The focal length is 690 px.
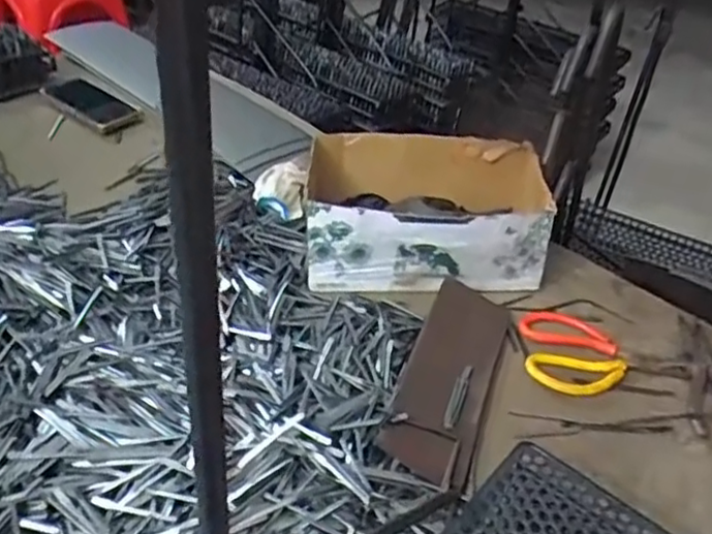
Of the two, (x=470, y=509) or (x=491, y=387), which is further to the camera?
(x=491, y=387)

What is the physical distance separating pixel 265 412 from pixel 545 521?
0.26m

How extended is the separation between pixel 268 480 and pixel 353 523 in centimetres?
7.9

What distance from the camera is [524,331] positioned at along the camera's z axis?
738 millimetres

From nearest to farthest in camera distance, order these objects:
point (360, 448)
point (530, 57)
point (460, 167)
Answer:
1. point (360, 448)
2. point (460, 167)
3. point (530, 57)

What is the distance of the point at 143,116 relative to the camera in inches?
43.50

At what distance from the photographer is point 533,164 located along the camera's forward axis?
2.854 feet

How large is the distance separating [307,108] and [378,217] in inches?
25.44

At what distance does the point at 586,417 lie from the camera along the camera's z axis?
0.65 metres

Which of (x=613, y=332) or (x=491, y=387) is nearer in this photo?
(x=491, y=387)

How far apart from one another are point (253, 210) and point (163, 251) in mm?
130

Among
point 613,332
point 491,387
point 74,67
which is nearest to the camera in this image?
point 491,387

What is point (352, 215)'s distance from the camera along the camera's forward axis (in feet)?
2.46

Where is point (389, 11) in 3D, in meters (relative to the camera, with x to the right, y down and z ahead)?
(0.090, -0.700, 1.897)

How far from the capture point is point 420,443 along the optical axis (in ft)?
1.96

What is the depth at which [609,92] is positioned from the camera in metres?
1.67

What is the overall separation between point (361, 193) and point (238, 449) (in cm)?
46.4

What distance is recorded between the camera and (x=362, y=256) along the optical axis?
783mm

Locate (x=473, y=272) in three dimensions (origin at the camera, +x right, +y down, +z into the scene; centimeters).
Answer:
(13.3, 0.6, 78.3)

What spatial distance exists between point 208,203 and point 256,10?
4.902ft

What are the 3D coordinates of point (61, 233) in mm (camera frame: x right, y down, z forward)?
(-366, -41, 847)

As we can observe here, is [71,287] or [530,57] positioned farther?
[530,57]

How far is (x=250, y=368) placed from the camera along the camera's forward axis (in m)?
0.66
